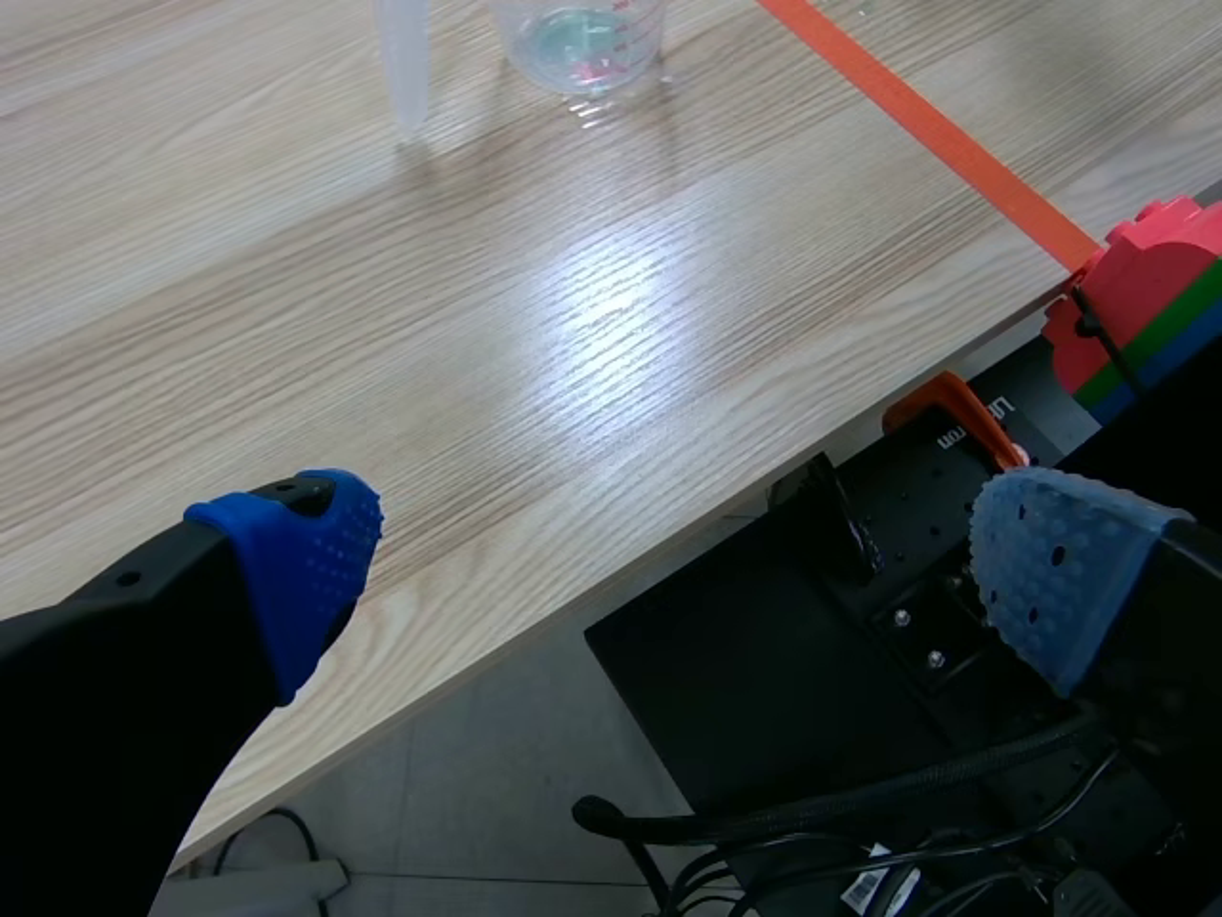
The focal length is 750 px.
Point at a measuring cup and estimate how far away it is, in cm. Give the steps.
Position in the image: (575, 46)
Edge pixels: (505, 46), (659, 46)
Size in the image = 659 - 505 = 154 px
Physical size ≈ 6.9 cm
Distance = focal length * physical size / size in the image = 750 * 6.9 / 154 = 33.6 cm
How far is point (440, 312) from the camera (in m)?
0.294
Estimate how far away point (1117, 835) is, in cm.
40.8
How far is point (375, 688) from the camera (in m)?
0.237
